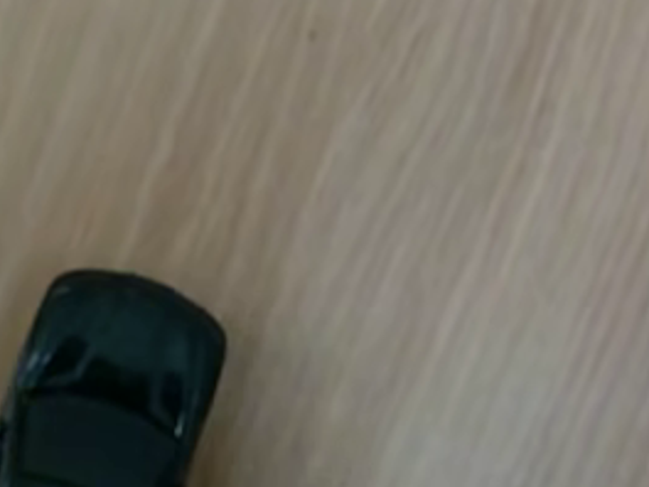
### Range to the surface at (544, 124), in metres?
0.159m

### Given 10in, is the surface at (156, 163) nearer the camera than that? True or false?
true

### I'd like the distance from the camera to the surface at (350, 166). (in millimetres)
152mm

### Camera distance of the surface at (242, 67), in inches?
5.9in

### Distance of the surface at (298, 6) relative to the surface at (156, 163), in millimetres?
34mm

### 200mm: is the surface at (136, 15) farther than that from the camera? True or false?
false

